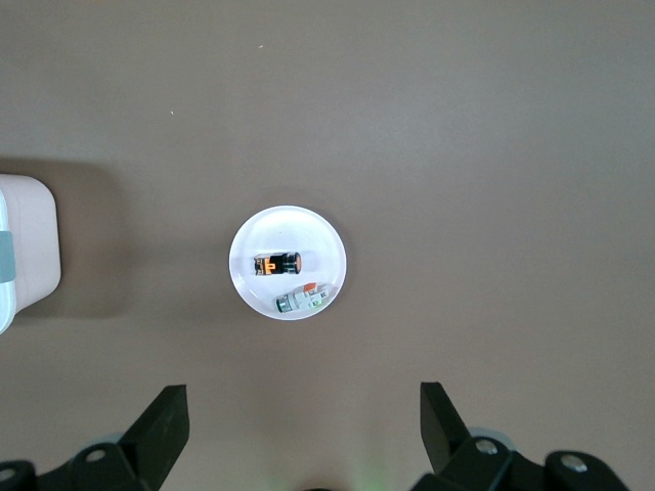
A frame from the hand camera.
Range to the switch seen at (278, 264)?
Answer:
Approximately 60.4 cm.
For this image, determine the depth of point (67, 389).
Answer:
Approximately 68.4 cm.
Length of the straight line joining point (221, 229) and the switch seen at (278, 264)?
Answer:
Approximately 11.4 cm.
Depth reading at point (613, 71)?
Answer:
Approximately 58.5 cm.
